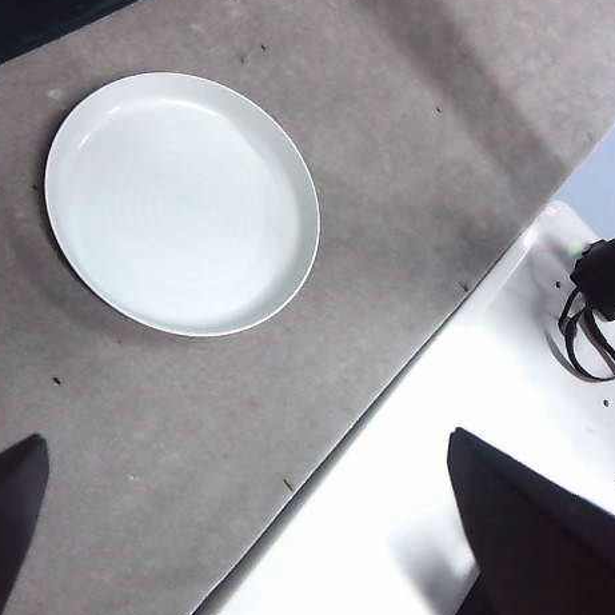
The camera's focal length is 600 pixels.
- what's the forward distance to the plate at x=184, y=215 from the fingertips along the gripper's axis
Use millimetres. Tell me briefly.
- 302 mm or so.
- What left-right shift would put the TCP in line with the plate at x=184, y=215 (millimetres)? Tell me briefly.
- It comes to 46 mm left.
